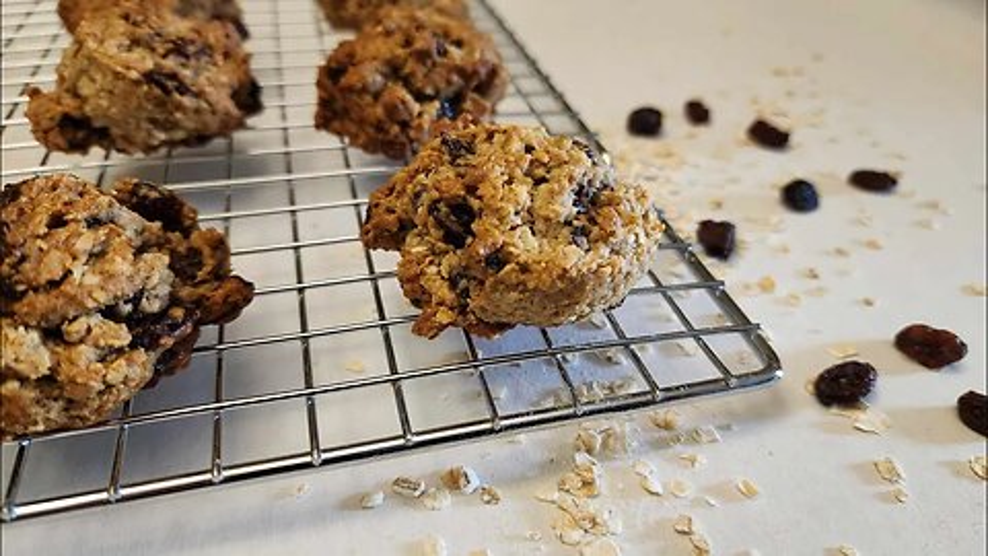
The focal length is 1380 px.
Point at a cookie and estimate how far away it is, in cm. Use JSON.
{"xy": [511, 231], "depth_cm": 25.2}
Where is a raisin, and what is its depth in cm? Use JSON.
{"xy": [931, 344], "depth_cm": 29.3}
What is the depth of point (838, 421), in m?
0.28
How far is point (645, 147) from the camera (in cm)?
36.9
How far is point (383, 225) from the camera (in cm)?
26.7
